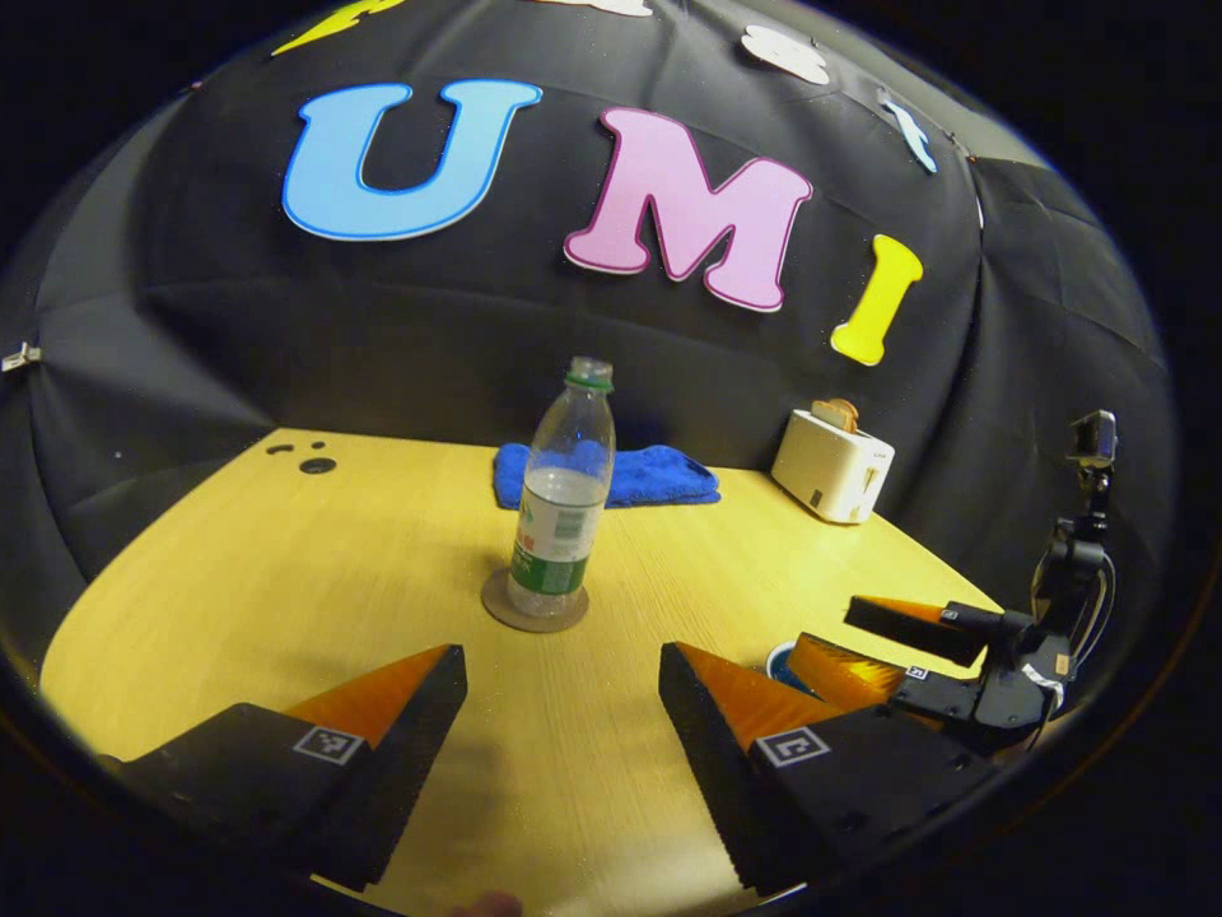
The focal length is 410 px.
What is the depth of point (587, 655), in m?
0.301
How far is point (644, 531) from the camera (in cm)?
49.1
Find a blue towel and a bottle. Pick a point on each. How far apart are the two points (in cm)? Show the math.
Blue towel: at (660, 475), depth ≈ 59.6 cm
Bottle: at (563, 485), depth ≈ 27.5 cm
Gap across the image ≈ 15.2 cm
Depth gap = 59.6 - 27.5 = 32.1 cm
Straight-line distance = √(gap across the image² + depth gap²) = √(15.2² + 32.1²) = 35.5 cm
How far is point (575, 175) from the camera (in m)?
0.399
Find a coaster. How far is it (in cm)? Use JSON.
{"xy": [495, 590], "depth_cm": 35.5}
